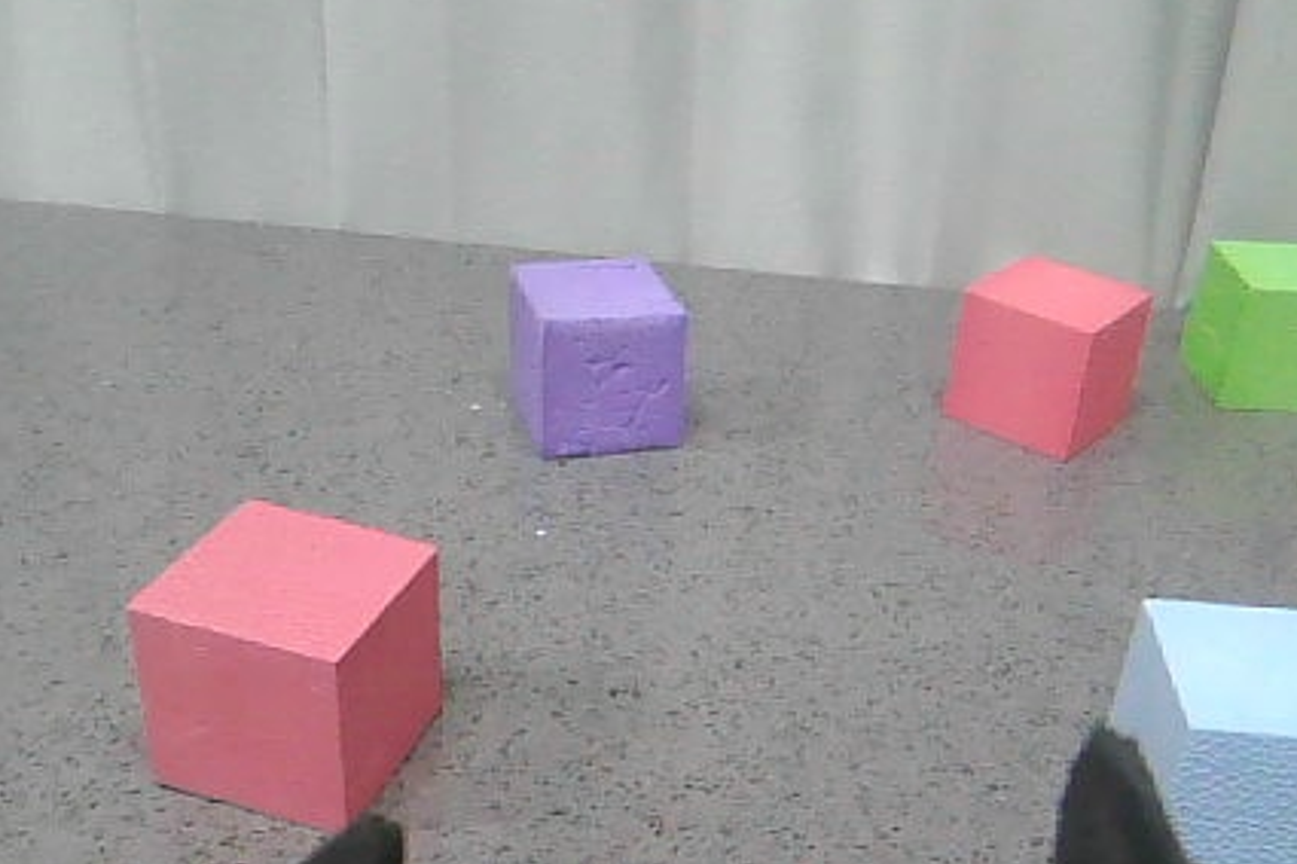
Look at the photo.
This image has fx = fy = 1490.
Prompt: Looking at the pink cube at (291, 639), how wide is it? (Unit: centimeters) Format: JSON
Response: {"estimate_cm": 9.4}

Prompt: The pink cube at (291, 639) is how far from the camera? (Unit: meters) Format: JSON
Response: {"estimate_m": 0.387}

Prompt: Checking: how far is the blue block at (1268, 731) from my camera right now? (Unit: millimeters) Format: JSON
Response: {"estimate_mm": 395}

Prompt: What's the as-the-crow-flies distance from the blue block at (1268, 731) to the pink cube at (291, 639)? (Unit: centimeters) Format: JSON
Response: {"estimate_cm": 25.6}

